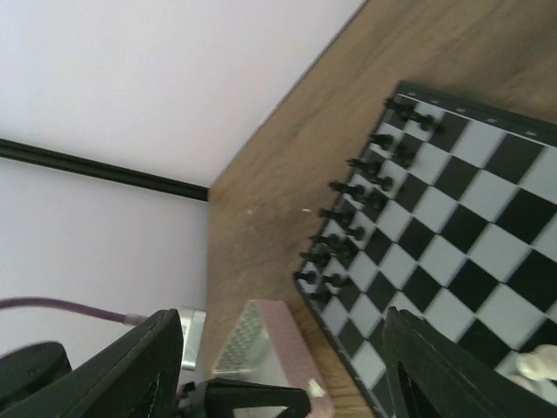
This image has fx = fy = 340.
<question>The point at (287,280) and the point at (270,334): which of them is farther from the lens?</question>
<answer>The point at (287,280).</answer>
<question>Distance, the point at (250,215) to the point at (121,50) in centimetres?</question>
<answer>Roughly 35.1 centimeters.</answer>
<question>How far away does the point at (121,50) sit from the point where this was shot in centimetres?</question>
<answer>Roughly 54.3 centimeters.</answer>
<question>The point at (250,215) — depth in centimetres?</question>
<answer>Roughly 65.1 centimeters.</answer>
